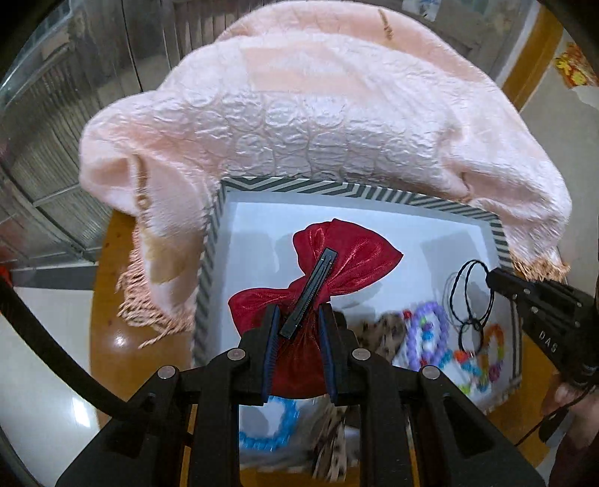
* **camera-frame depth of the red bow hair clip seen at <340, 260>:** 12.6 centimetres
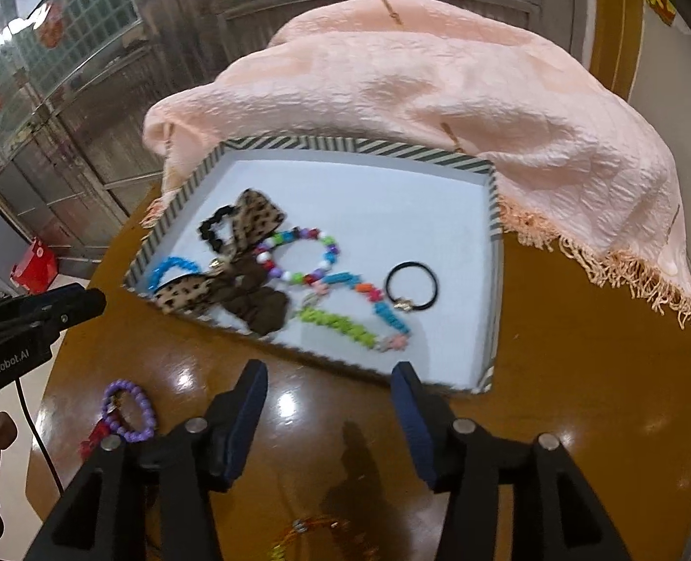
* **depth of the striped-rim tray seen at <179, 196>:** 29.8 centimetres
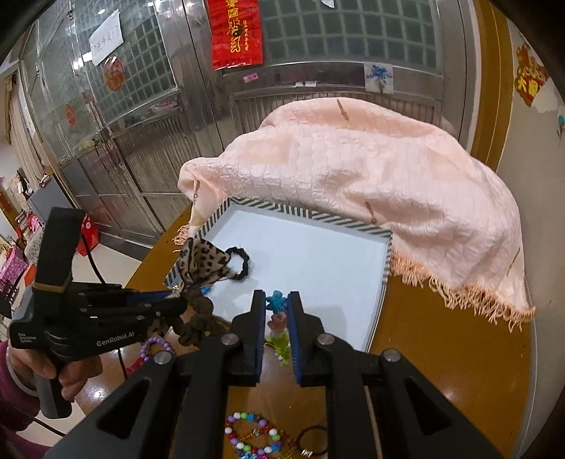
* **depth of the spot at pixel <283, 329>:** 13.7 centimetres
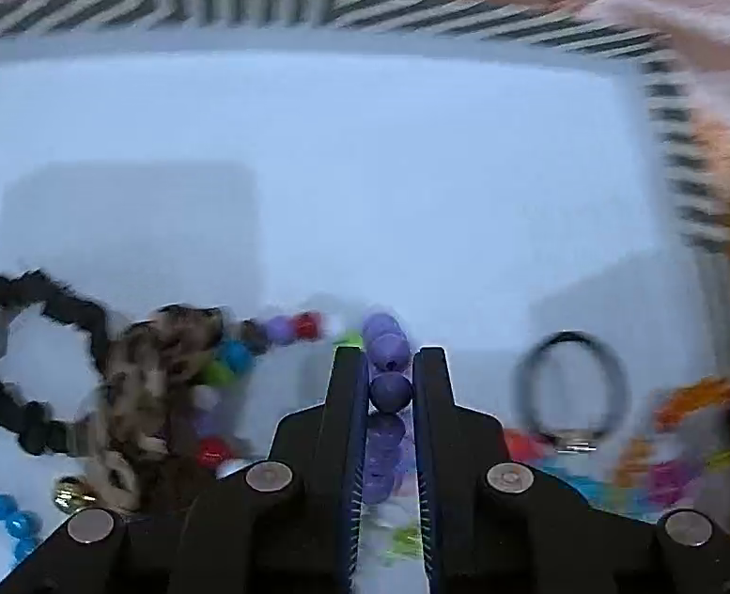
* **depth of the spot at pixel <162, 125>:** 19.9 centimetres
